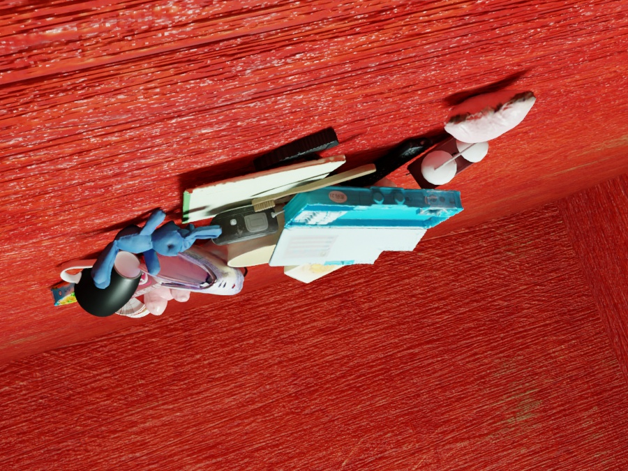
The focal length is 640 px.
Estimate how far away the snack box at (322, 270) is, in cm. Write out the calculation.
Endpoints: (294, 279), (396, 185)
True size ≈ 22.7 cm
Apparent size = √((396 − 294)² + (279 − 185)²) = 139 px
Depth = focal length × true size / apparent size = 640 × 22.7 / 139 = 104.5 cm
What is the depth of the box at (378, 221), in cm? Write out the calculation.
Endpoints: (283, 213), (463, 209)
True size ≈ 25.1 cm
Apparent size = √((463 − 283)² + (213 − 209)²) = 180 px
Depth = focal length × true size / apparent size = 640 × 25.1 / 180 = 89.2 cm
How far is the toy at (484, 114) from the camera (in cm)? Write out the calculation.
Endpoints: (444, 129), (535, 99)
True size ≈ 10.9 cm
Apparent size = √((535 − 444)² + (129 − 99)²) = 96 px
Depth = focal length × true size / apparent size = 640 × 10.9 / 96 = 72.7 cm
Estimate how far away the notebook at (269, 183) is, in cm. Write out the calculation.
Endpoints: (182, 204), (343, 163)
True size ≈ 20.9 cm
Apparent size = √((343 − 182)² + (204 − 163)²) = 166 px
Depth = focal length × true size / apparent size = 640 × 20.9 / 166 = 80.6 cm
